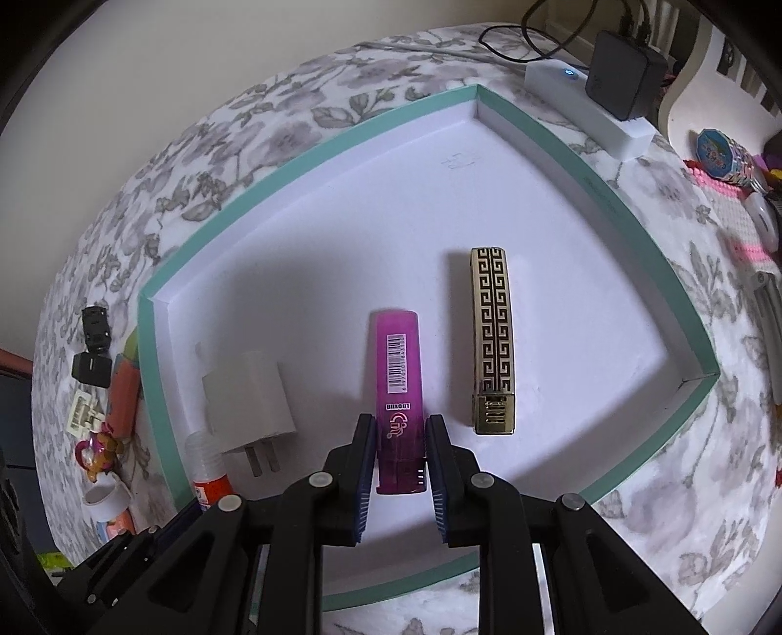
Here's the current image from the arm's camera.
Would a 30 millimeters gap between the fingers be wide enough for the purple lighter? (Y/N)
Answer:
Y
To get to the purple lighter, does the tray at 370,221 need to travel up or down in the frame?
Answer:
Down
